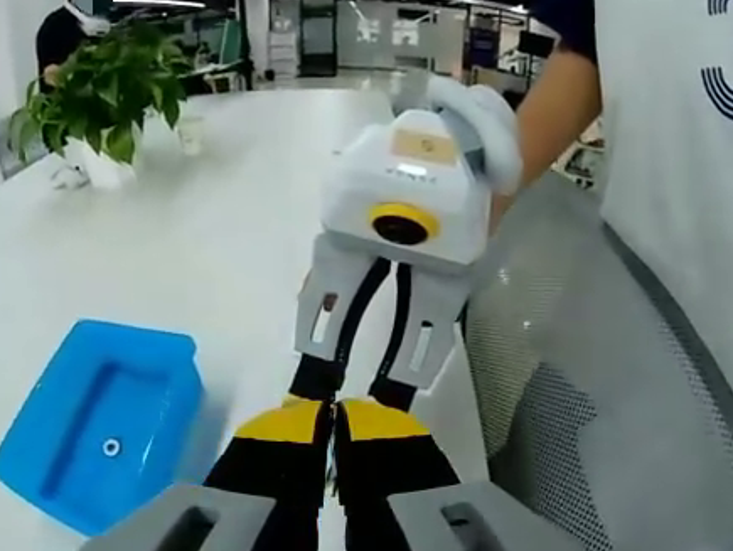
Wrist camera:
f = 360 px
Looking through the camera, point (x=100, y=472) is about 17.6 cm away.
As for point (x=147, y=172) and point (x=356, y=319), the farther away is point (x=147, y=172).
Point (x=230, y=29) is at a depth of 131.7 cm.
